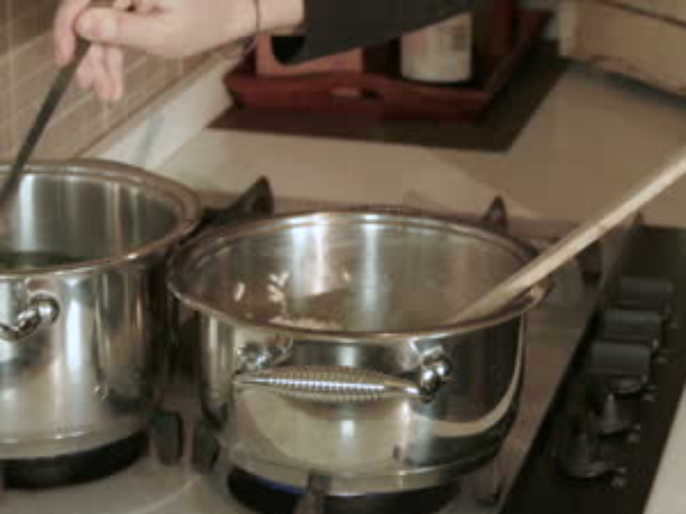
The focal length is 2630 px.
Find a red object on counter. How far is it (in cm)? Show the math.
Pixel: (389, 85)
Edges: (238, 101), (536, 44)
Apparent size = √((536 - 238)² + (101 - 44)²) = 303 px
Real size ≈ 28.4 cm
Distance = focal length · real size / apparent size = 2630 · 28.4 / 303 = 246.5 cm
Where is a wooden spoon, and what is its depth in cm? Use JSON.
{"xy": [586, 231], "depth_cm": 164.5}
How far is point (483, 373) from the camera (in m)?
1.61
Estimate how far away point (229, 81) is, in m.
2.49
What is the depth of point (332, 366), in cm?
155.2
